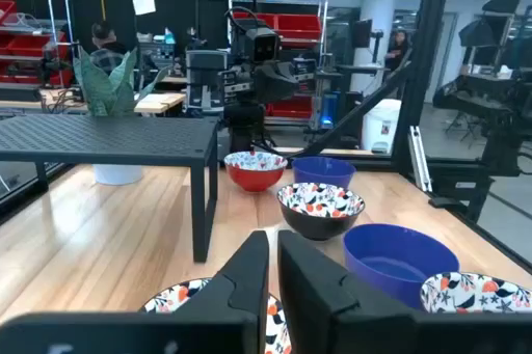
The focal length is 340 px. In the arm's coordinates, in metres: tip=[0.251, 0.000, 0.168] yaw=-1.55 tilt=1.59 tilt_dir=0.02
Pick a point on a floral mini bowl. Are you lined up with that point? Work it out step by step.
Floral mini bowl: pixel (456, 292)
Where the gripper would land if lowered vertically: below the image
Error right in the image ≈ 0.195 m
Error up in the image ≈ 0.168 m
Image right, in the arm's axes = (cos(yaw), sin(yaw)) = (cos(-1.55), sin(-1.55)) = (0.021, -1.000)
Image up, in the arm's axes = (-sin(yaw), cos(yaw)) = (1.000, 0.021)
Move = error right × image right + error up × image up = 0.195 × (0.021, -1.000) + 0.168 × (1.000, 0.021) = (0.172, -0.191) m
Target = tip + move = (0.251, 0.000) + (0.172, -0.191) = (0.423, -0.191) m
Length of the move = √(0.172² + (-0.191)²) = 0.257 m
Lined up (within 0.02 m)? 0.257 ≥ 0.02, so no
